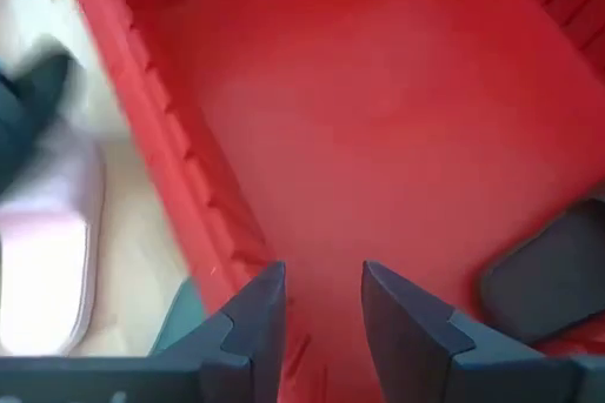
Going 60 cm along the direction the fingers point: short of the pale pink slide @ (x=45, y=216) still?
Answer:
Nope.
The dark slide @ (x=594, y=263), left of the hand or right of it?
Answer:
right
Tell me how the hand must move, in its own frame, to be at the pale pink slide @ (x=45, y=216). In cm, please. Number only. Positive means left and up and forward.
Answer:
(25.0, -8.0, 24.3)
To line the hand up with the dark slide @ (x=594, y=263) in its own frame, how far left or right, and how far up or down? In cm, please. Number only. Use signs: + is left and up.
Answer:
(-25.3, -10.6)
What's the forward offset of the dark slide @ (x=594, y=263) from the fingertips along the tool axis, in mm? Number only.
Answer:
198
